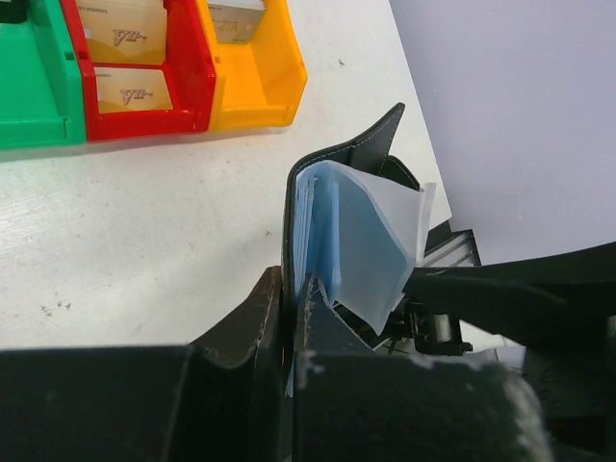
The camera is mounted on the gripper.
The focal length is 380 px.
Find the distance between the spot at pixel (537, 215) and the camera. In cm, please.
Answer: That's 66.9 cm.
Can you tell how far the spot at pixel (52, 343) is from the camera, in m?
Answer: It's roughly 0.336 m from the lens.
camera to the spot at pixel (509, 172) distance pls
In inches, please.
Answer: Close to 26.8 in.
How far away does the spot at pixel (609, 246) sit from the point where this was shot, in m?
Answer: Approximately 0.144 m.
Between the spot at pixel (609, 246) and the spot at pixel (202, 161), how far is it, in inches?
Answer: Roughly 15.4 in.
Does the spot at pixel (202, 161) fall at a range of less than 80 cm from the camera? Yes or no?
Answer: yes
